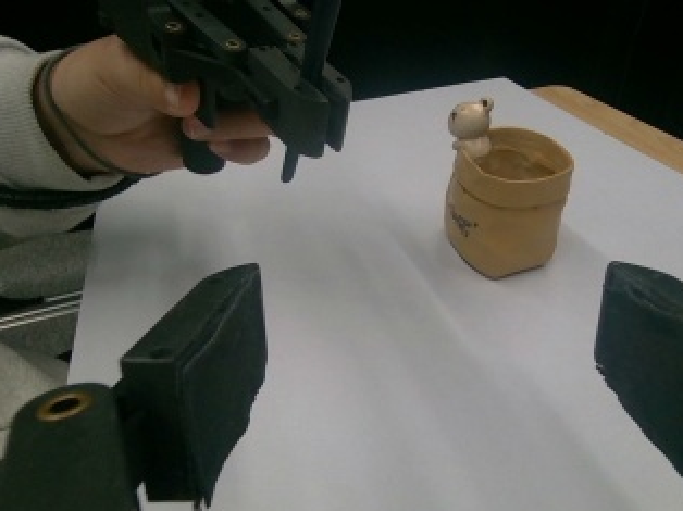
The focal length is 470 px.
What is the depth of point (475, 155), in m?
0.30
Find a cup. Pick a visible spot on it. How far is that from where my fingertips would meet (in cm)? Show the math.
Where the fingertips would meet: at (426, 288), depth ≈ 11.2 cm
Cup: at (507, 205), depth ≈ 28.4 cm
Ahead = object depth - fingertip depth = 28.4 - 11.2 = 17.2 cm
Right of the fingertips ≈ 6.3 cm
Down from the fingertips ≈ -4.0 cm
Distance = √(ahead² + right² + down²) = √(17.2² + 6.3² + (-4.0)²) = 18.7 cm
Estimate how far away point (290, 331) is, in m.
0.29
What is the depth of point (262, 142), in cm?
25.1
